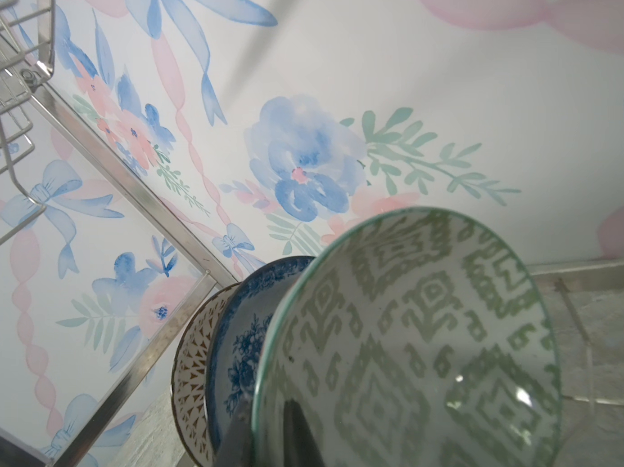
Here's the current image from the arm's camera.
Are the gripper fingertips closer than 28 mm to the blue floral bowl @ (243, 349)? (yes/no) Answer: No.
